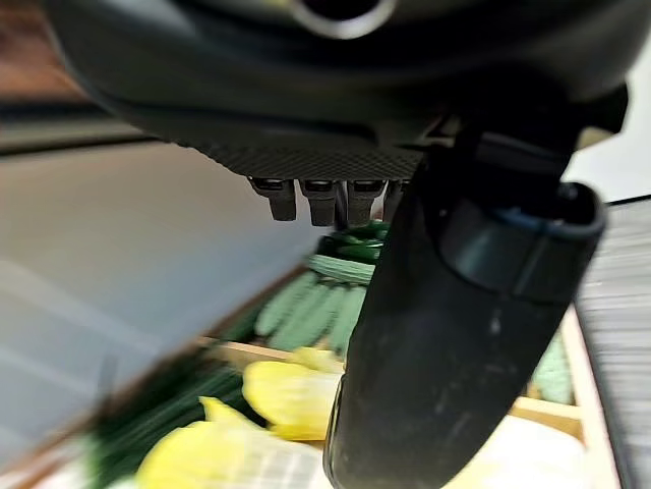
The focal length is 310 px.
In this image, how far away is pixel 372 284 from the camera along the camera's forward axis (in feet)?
0.221

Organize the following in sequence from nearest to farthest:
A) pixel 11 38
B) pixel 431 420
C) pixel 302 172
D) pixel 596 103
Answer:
pixel 596 103, pixel 431 420, pixel 302 172, pixel 11 38

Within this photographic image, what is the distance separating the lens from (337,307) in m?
0.593

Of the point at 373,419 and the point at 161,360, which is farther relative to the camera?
the point at 161,360

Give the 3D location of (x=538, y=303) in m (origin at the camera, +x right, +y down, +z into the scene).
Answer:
(0.033, 0.007, 0.052)

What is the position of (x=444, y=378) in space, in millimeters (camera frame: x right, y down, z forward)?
(20, 24, 62)

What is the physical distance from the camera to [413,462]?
7.9cm

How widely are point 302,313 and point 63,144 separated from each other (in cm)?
43.4

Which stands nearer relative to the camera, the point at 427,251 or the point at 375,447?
the point at 427,251

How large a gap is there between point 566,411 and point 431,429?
28.8 cm

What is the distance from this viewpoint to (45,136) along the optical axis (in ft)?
0.656

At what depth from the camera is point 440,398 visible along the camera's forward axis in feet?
0.213

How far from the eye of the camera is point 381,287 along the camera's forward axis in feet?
0.209

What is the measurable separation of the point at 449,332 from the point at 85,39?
2.89 inches

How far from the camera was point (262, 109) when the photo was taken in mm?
52

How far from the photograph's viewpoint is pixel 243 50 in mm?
43

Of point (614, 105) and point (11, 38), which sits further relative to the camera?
point (11, 38)

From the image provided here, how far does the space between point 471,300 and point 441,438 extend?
0.128 feet

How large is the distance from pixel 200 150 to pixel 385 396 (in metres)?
0.071

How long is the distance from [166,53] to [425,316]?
0.058m

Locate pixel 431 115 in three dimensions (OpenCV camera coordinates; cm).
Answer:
(1.5, -2.4, 5.2)

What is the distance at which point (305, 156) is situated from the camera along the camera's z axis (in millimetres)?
75

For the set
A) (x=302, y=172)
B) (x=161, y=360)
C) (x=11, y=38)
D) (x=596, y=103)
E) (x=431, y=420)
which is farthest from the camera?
(x=161, y=360)
